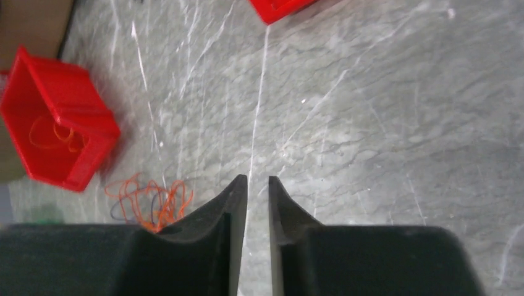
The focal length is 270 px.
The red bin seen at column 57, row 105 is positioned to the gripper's left.
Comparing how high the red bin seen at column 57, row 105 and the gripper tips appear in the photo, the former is higher.
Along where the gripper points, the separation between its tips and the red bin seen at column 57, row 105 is 0.17 meters.
